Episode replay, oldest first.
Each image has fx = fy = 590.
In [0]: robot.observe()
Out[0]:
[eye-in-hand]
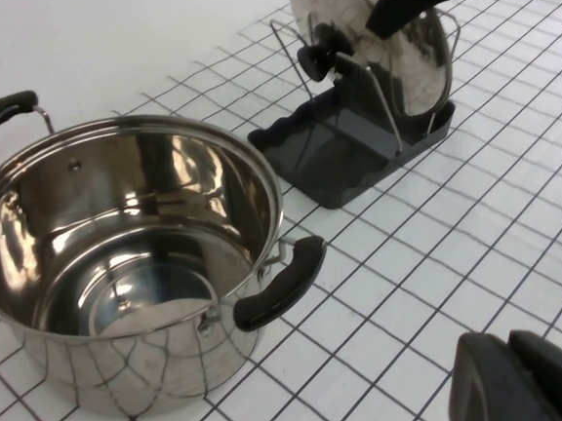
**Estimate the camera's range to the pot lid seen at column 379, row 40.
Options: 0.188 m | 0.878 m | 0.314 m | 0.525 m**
0.525 m

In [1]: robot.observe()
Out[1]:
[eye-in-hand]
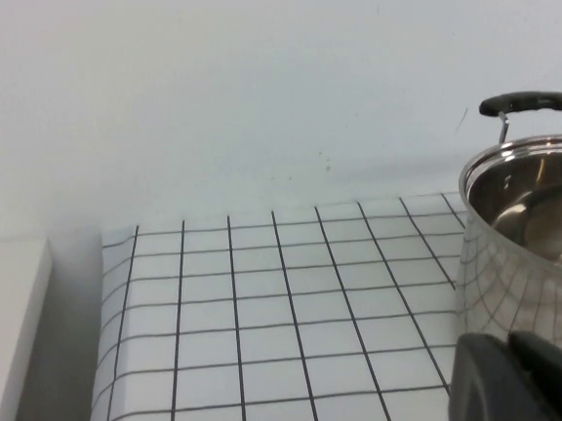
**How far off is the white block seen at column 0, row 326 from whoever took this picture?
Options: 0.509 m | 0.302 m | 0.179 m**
0.509 m

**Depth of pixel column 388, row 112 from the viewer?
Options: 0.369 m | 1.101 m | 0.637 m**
0.637 m

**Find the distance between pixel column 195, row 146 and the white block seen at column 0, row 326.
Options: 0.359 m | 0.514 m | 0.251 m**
0.251 m

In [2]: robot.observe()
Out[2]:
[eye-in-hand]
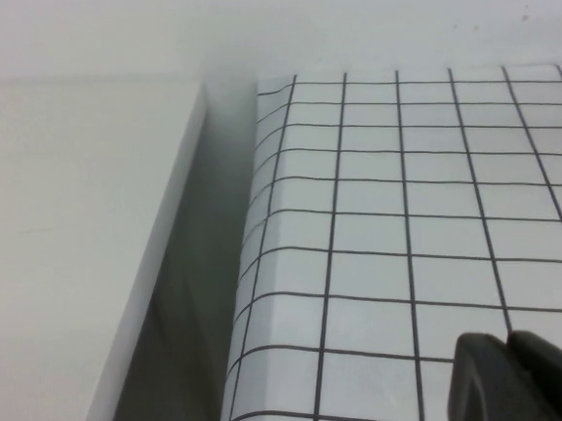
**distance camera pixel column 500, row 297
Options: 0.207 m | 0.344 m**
0.344 m

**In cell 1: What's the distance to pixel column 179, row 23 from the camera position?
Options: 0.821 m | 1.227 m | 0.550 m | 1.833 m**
0.550 m

